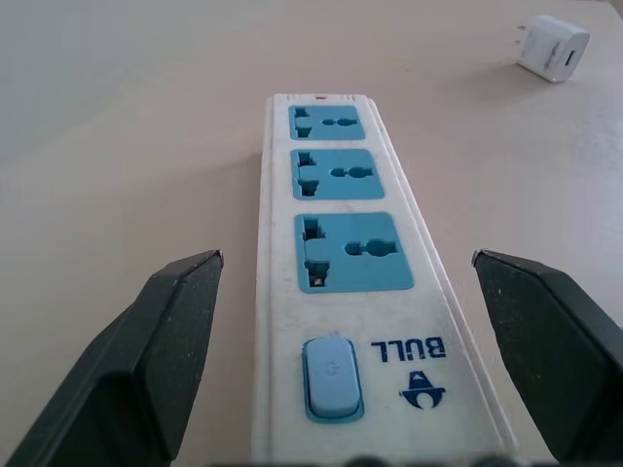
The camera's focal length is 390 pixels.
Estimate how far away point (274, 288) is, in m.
0.103
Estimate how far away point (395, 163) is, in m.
0.151
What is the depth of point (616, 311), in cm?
14.5
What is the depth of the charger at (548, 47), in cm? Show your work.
Actual span ≈ 4.6 cm
Opposite edges: (521, 37), (579, 60)
Span in the image = √((579 − 521)² + (60 − 37)²) = 62 px
Distance = focal length × actual span / span in the image = 390 × 4.6 / 62 = 28.9 cm
